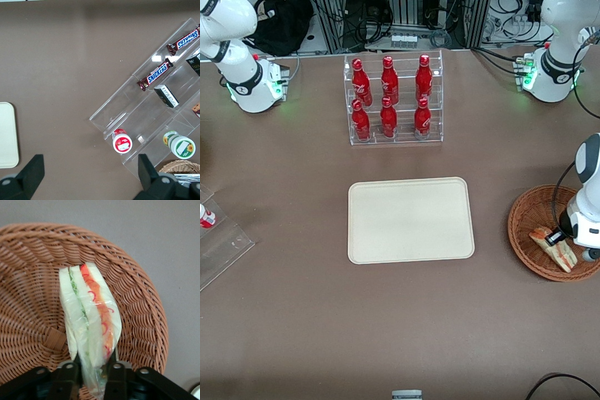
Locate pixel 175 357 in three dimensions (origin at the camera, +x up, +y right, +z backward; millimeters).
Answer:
(-98, 129, -265)

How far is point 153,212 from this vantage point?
239 mm

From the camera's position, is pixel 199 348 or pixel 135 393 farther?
pixel 199 348

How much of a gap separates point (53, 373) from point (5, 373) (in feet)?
0.56

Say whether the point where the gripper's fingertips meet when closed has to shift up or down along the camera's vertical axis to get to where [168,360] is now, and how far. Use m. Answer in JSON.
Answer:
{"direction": "down", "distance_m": 0.048}

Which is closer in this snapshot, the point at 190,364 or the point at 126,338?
the point at 126,338

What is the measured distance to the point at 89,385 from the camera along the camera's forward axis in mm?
127

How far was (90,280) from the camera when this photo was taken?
6.64 inches

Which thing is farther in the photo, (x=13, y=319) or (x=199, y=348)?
(x=199, y=348)

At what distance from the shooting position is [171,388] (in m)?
0.09

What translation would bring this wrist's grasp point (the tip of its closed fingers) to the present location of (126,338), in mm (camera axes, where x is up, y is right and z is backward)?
(-4, 41, -81)

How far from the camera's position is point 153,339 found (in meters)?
0.21

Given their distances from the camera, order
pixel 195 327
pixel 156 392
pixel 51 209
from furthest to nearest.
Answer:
1. pixel 195 327
2. pixel 51 209
3. pixel 156 392

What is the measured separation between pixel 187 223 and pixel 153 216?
55 millimetres

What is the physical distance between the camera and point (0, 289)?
0.753ft

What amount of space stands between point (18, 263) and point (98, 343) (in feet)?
0.52

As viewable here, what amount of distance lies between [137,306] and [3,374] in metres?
0.22

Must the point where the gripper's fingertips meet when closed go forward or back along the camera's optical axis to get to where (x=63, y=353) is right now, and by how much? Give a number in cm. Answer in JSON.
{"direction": "forward", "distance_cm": 7.8}

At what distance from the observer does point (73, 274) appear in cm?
17.5

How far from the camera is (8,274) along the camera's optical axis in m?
0.23

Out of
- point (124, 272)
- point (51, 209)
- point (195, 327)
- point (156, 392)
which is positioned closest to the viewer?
point (156, 392)

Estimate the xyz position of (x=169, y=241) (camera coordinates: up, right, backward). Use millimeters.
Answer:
(91, 107, -244)

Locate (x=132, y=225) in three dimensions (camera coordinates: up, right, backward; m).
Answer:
(0.112, 0.048, -0.239)

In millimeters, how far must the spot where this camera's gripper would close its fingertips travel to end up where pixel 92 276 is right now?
80

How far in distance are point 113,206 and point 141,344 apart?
0.20 metres

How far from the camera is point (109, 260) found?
0.622ft

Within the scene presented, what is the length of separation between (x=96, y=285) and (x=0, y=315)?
15.5cm
